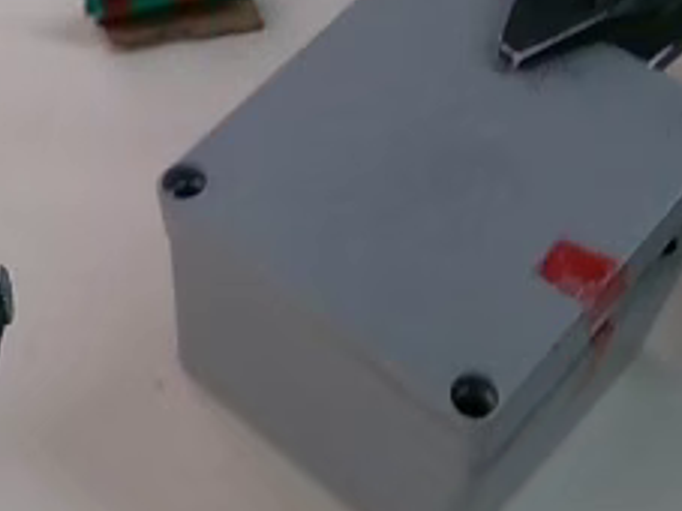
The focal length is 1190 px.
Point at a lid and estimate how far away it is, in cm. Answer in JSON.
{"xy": [443, 181], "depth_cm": 20.6}
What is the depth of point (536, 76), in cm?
21.7
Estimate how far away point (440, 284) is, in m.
0.192
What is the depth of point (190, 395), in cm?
24.6
